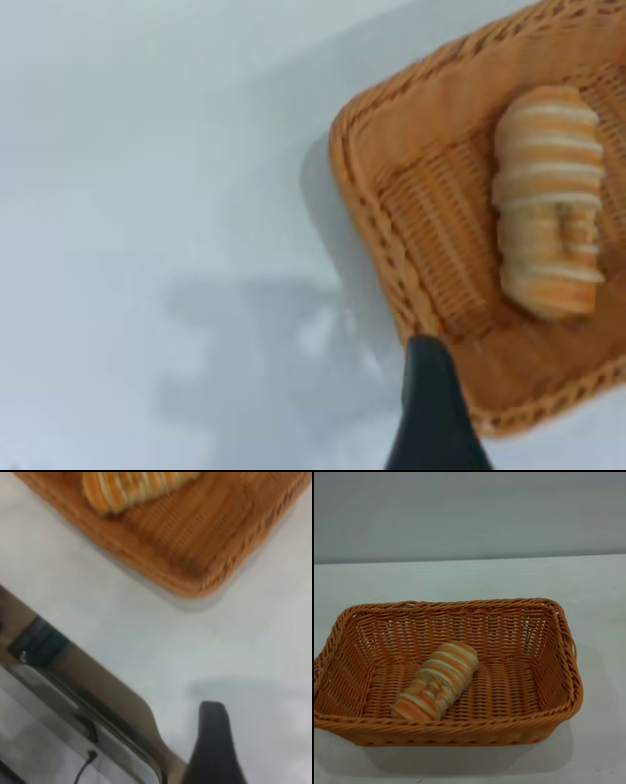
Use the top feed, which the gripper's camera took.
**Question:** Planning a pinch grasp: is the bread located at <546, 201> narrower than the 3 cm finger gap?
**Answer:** No

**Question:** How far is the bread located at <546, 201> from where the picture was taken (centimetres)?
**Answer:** 35.8 cm, roughly.

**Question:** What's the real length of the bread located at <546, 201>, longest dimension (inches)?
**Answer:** I'd say 5.6 in.

